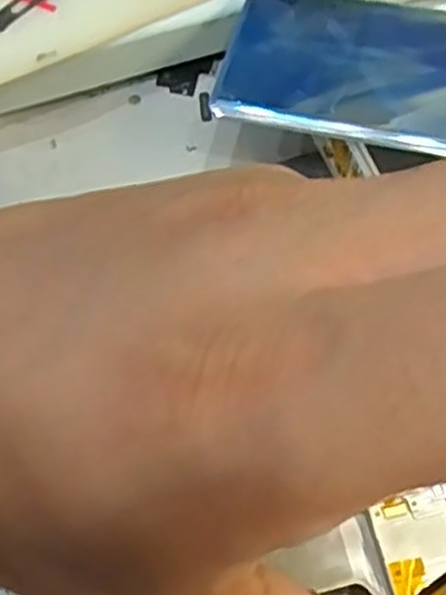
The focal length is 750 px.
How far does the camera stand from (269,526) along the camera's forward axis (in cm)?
7.5

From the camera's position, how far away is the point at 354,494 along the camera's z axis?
0.072 meters

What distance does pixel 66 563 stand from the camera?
0.094 metres

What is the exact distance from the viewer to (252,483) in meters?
0.072

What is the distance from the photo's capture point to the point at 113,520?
0.080 m

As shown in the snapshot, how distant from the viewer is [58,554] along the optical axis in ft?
0.302

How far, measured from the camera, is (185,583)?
3.39 inches
